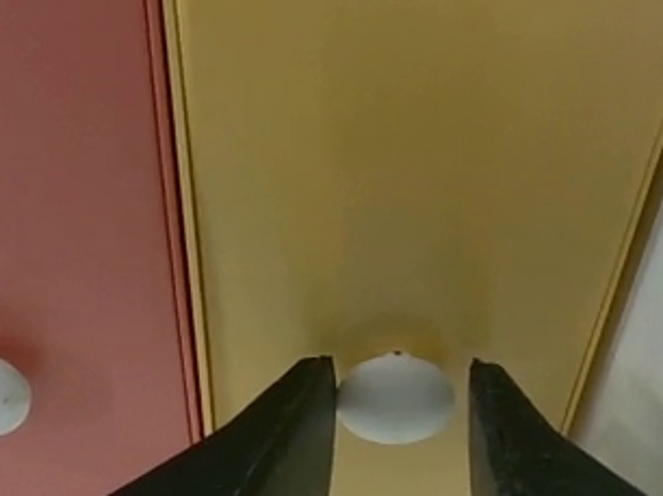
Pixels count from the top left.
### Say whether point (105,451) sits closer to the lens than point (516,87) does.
No.

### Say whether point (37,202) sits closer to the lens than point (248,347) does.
Yes.

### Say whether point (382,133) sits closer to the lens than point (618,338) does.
Yes.

